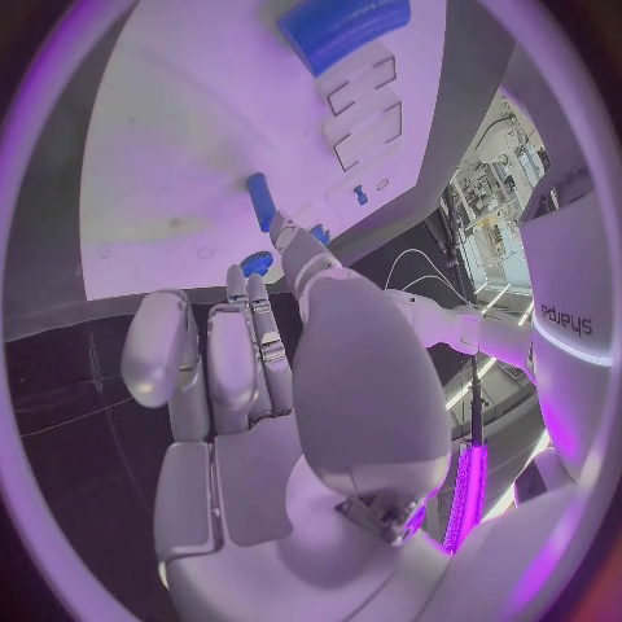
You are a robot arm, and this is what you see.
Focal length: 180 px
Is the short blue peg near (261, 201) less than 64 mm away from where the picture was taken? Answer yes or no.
no
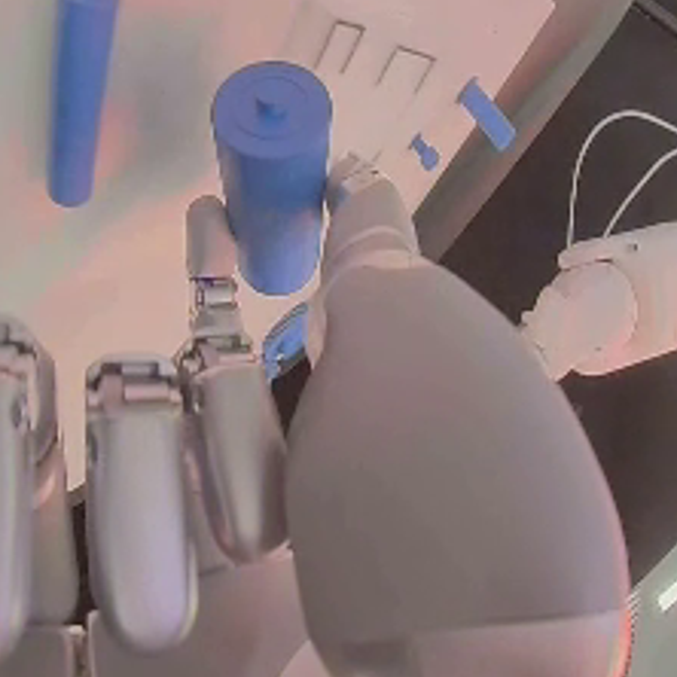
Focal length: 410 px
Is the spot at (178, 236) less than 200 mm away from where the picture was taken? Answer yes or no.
yes
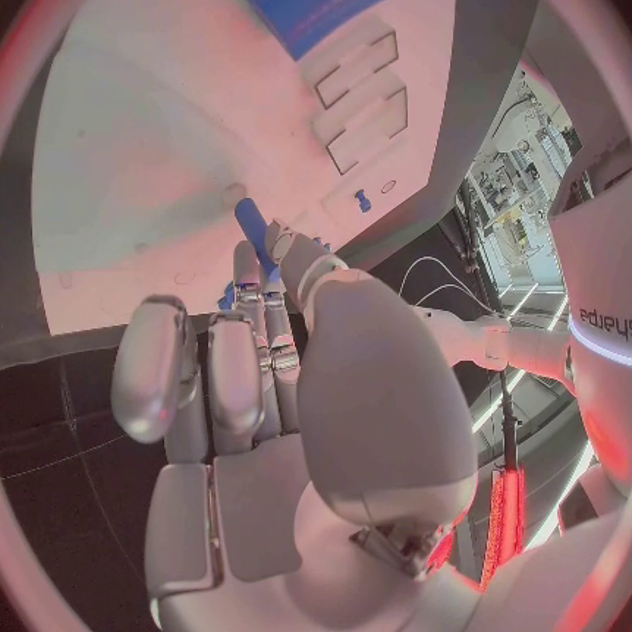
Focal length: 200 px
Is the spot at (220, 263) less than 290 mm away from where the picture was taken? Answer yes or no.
yes
